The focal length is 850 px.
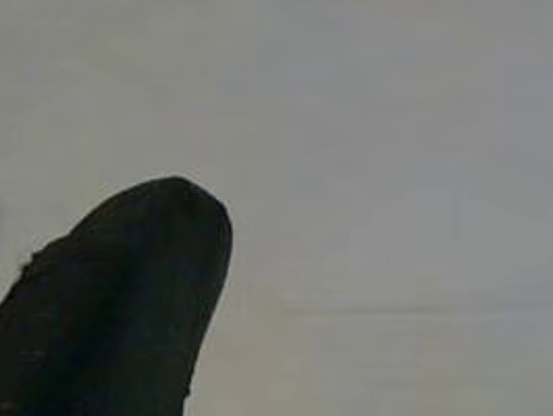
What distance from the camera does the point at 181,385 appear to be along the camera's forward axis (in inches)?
3.54

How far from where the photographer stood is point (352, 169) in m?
0.413

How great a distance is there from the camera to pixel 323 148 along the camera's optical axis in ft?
1.413

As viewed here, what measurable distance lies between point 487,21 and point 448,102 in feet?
0.216

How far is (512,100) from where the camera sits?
405mm

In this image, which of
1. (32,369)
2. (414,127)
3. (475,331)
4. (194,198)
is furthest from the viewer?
(414,127)

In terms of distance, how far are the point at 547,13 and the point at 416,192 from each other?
0.136 meters

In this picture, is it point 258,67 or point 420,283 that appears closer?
point 420,283

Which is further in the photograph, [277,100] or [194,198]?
[277,100]

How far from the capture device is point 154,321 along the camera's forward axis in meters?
0.082

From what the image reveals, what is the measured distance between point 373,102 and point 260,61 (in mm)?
89

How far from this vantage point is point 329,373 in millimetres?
343

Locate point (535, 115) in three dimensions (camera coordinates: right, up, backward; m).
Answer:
(0.124, 0.044, -0.393)

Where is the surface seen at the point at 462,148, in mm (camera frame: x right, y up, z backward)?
(88, 28, -396)

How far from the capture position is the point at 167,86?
0.516 m

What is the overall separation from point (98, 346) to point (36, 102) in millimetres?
503

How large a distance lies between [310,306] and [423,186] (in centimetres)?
7.8

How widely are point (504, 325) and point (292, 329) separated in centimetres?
9.0

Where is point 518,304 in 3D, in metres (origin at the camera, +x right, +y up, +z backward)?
(0.096, -0.039, -0.330)

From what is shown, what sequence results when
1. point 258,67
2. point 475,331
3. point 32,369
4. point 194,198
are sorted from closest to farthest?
point 32,369
point 194,198
point 475,331
point 258,67

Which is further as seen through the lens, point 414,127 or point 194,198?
point 414,127

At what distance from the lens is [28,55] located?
595 millimetres

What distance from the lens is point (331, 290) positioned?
370 mm
